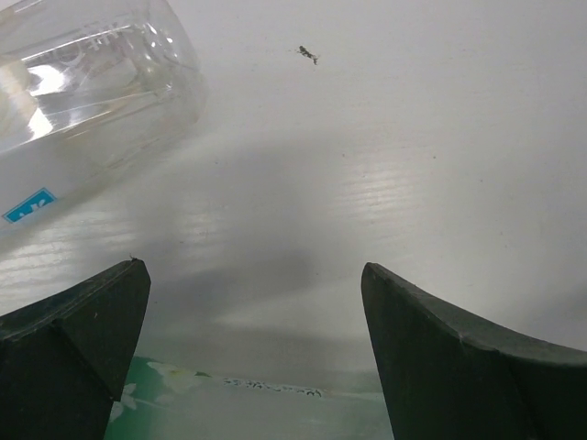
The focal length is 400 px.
**Question:** Find the left/right offset of the bottle at (21,107) relative to the tips of the gripper.
Options: 7 cm to the right | 7 cm to the left
**Answer:** 7 cm to the left

**Question:** Tell me the distance from the viewpoint to the bottle at (21,107).
Options: 12 cm | 6 cm
**Answer:** 12 cm

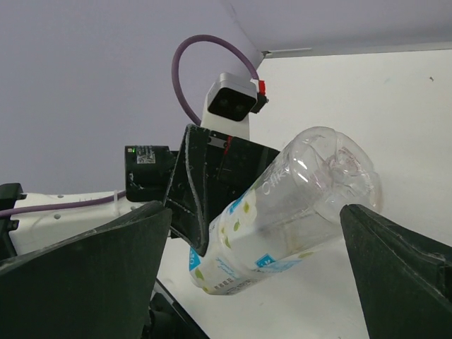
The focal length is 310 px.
**Question:** Tell me the distance from the viewpoint to the bottle at (278,224).
Options: 11 cm | 18 cm | 43 cm | 28 cm
**Answer:** 18 cm

